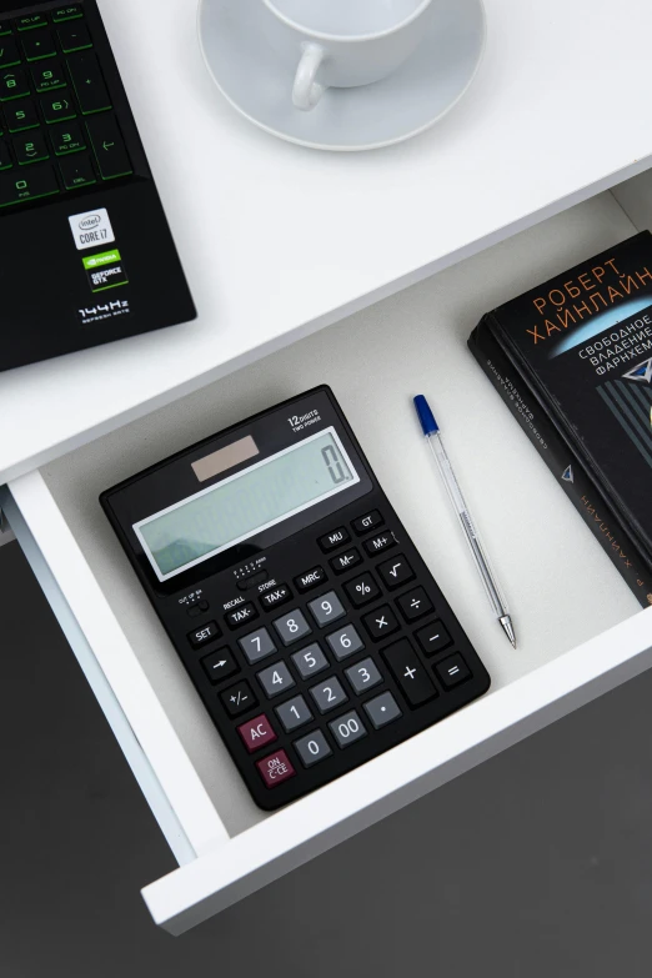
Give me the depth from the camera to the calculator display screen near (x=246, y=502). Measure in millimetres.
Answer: Maybe 919 mm.
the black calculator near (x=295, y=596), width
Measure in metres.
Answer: That'd be about 0.137 m.
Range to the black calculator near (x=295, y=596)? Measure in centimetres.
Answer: I'd estimate 90.4 cm.
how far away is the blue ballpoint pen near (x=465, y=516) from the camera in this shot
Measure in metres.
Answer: It's about 0.954 m away.
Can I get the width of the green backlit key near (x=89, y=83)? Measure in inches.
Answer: Maybe 0.6 in.
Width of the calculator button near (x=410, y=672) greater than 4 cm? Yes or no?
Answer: No.
